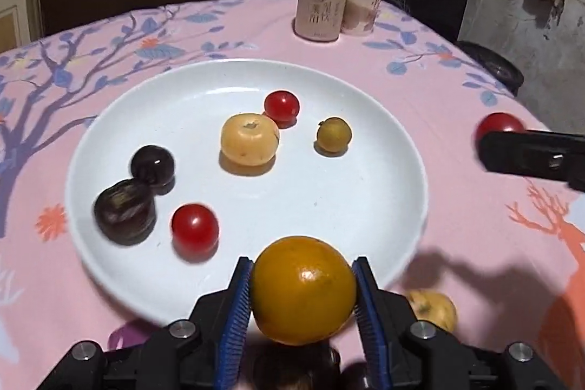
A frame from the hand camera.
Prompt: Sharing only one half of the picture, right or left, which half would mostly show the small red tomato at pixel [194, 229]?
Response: left

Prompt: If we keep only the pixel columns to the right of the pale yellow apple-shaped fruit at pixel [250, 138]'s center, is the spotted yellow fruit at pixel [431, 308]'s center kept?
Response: yes

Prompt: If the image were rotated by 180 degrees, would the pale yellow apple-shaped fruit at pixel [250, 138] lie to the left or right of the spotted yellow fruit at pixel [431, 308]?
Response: right

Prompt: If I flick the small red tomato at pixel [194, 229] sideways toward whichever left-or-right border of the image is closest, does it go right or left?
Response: left

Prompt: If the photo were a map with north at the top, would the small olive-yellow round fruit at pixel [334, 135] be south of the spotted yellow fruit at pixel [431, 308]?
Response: no

